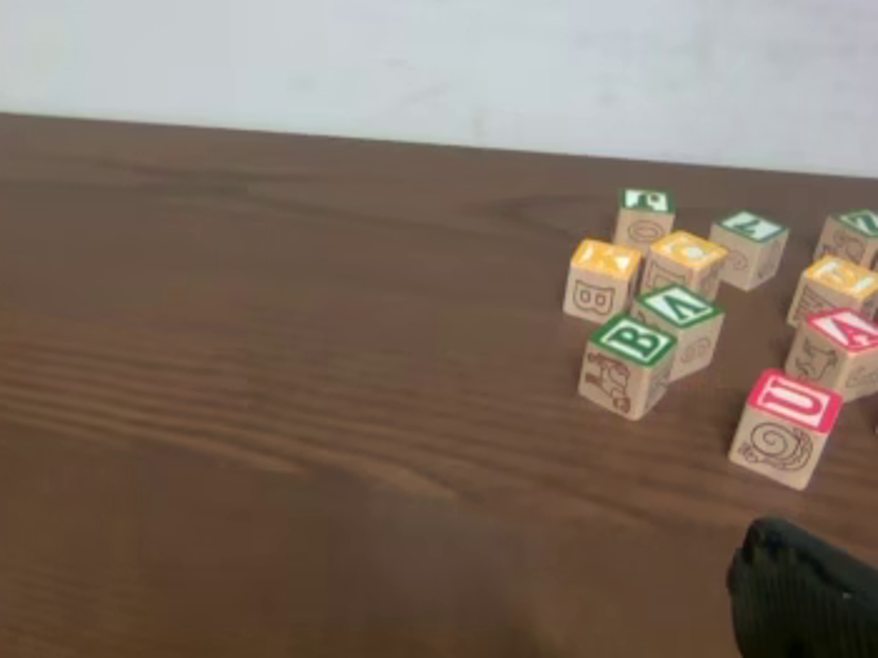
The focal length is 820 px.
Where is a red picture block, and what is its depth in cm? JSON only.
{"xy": [791, 429], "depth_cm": 31.2}
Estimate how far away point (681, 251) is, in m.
0.419
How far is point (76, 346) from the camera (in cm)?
40.7
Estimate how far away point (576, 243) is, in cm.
48.9
